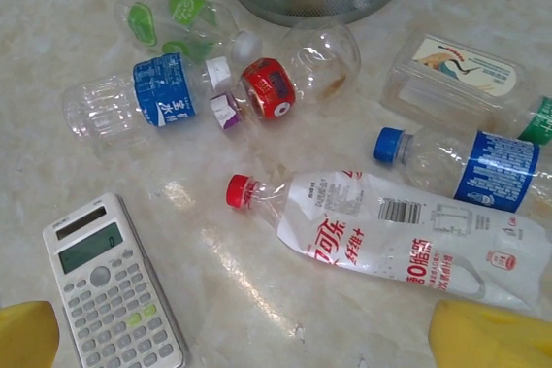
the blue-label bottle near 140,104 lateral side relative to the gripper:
Left.
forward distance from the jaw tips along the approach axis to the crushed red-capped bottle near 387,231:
17.4 cm.
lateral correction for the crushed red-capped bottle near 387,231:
11.2 cm right.
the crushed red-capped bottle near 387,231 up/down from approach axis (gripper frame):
9.2 cm down.
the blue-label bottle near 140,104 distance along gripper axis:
27.5 cm.
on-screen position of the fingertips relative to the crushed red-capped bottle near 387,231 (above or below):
Below.
